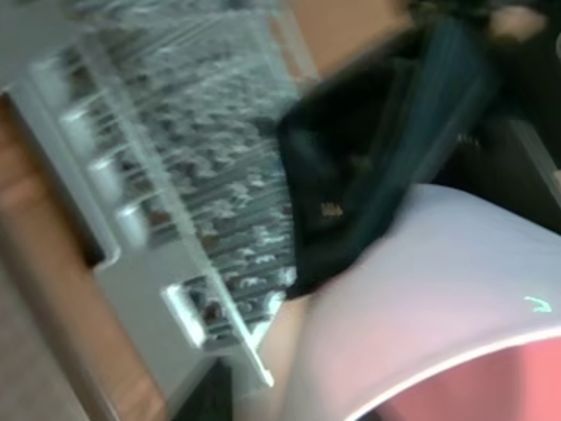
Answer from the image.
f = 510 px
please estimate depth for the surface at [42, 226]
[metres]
0.382 metres.
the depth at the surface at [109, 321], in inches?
16.1 inches.
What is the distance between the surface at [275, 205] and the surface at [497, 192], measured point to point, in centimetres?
52.6 centimetres.
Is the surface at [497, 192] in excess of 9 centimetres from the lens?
Yes.
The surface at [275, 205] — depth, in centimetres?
67.3 centimetres.
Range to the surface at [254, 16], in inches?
31.2 inches.
